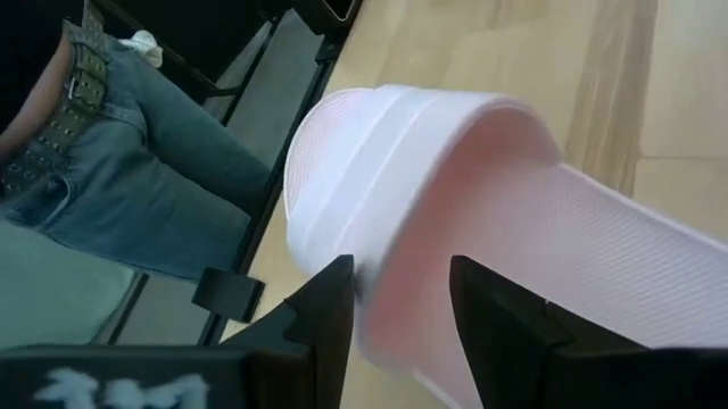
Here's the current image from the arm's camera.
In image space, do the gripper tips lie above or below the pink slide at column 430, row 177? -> Below
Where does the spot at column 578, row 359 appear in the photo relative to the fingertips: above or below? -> Below
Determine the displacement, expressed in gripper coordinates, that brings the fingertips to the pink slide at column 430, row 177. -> Right 0.9cm / up 2.5cm / forward 1.0cm
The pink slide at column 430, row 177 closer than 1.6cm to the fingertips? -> No
